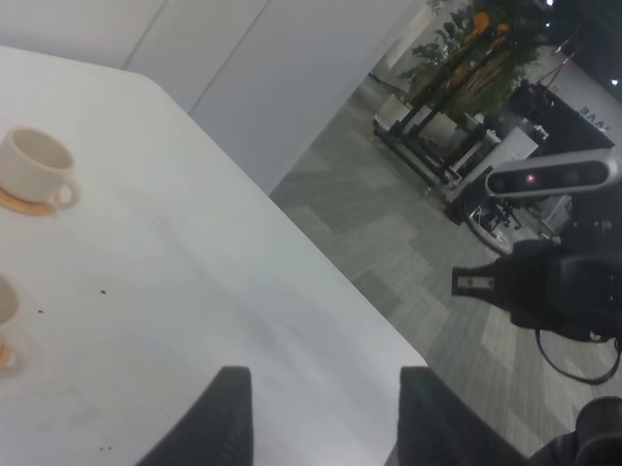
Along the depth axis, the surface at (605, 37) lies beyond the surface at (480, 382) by 2.30m.
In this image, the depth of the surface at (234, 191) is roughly 0.82m.
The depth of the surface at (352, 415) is 0.60m.
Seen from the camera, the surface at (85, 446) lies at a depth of 0.37m.
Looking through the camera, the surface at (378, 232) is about 3.56m away.
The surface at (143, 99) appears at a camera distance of 0.85m.
